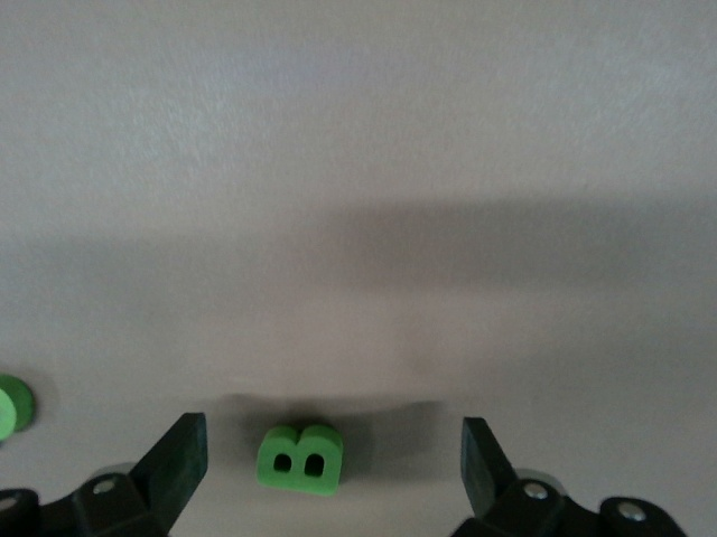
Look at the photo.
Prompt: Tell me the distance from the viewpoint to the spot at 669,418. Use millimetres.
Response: 164mm

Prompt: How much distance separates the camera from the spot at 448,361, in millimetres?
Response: 161mm

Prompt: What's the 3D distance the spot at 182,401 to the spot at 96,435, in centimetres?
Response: 3.9cm

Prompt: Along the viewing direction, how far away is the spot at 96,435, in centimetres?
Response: 17.1cm

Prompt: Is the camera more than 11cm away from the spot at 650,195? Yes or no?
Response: yes

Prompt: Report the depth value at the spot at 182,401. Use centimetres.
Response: 16.7cm

